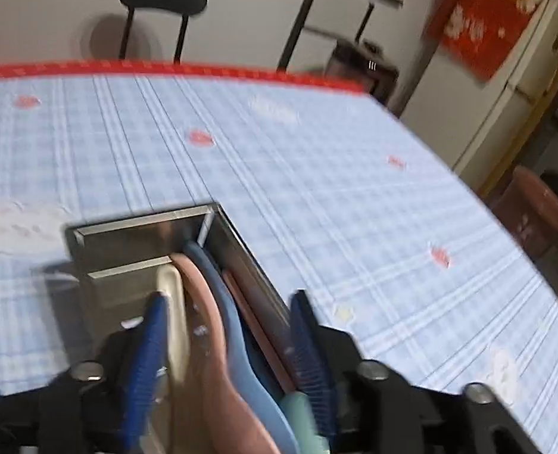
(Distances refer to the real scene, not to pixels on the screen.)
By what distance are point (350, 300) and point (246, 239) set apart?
0.090m

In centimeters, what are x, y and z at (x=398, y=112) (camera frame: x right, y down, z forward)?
(70.9, -65.0, 199.3)

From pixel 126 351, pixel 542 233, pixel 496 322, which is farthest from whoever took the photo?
pixel 542 233

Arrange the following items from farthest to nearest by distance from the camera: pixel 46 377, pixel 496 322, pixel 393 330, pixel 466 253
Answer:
pixel 466 253
pixel 496 322
pixel 393 330
pixel 46 377

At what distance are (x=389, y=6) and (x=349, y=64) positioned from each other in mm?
570

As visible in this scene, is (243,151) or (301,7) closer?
(243,151)

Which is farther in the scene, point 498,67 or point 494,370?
point 498,67

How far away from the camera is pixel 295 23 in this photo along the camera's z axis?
1.287 meters

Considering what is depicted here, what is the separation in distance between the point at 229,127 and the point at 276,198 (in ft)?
0.353

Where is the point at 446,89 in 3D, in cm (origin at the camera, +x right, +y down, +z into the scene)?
(84.7, -65.8, 158.6)

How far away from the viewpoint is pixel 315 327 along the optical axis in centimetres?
9.9

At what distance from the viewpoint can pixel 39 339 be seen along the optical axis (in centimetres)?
15.8

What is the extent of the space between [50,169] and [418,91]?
6.117ft

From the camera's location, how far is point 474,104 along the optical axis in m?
1.481

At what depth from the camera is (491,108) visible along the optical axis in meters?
1.416

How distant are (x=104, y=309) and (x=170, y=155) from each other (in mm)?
164

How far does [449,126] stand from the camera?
1617mm

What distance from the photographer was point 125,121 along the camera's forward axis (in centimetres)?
31.6

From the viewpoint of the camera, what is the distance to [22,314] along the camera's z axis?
161mm

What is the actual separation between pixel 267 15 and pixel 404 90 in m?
1.045

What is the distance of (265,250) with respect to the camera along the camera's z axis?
270 millimetres

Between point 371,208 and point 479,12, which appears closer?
point 371,208

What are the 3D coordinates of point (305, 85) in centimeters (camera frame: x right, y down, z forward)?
(4.6, -22.0, 54.7)
